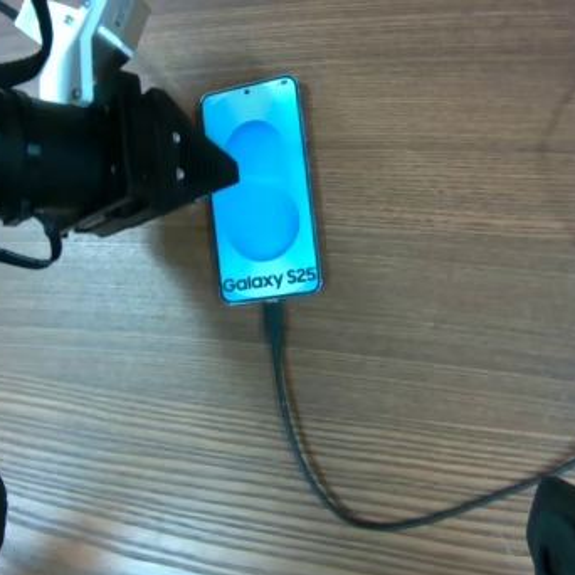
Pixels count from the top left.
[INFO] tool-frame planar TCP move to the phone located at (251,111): left by 1 centimetre / up by 3 centimetres
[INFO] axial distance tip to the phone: 32 centimetres
